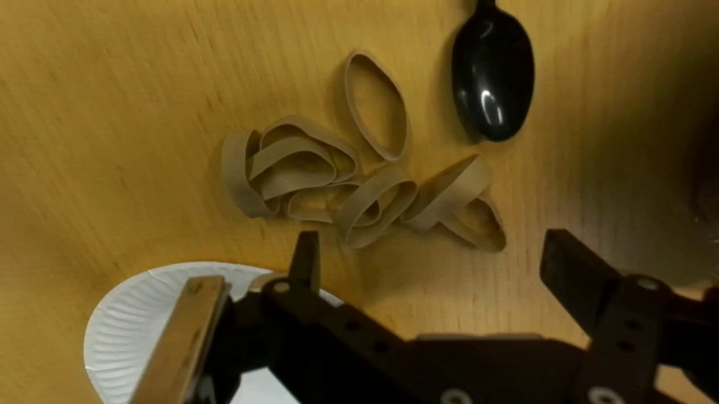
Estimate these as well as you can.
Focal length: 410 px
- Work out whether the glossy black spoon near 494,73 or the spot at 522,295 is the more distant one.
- the spot at 522,295
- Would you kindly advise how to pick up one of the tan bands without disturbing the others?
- Gently grip the separate loop lying apart from the tangled pile and lift it straight up.
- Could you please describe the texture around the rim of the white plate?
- The rim of the white plate has fine ridges radiating outward, like fluted paper.
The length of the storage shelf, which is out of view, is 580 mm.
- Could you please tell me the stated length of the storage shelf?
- 580 mm
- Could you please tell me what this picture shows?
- A dark gripper is positioned over a wooden surface holding a pile of tan rubber bands, a black spoon and part of a white plate.
